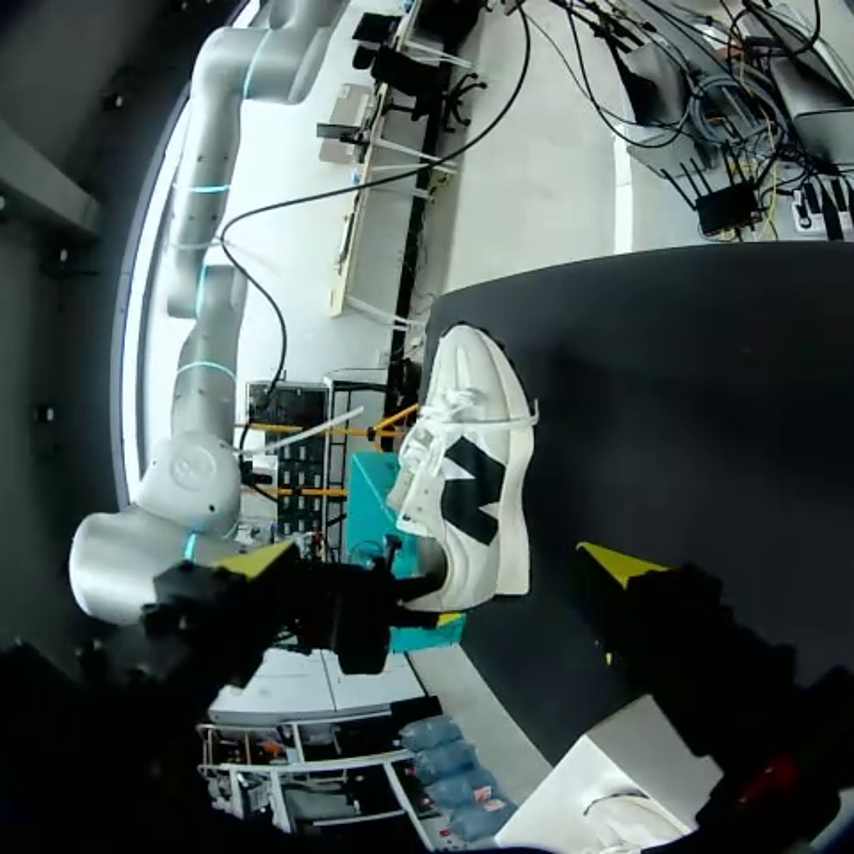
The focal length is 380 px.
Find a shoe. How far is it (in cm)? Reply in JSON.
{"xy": [468, 449], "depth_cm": 34.0}
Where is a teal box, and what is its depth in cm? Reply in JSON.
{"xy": [374, 470], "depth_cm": 79.9}
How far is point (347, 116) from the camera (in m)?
2.593
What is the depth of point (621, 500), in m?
0.361
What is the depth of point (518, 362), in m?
0.557
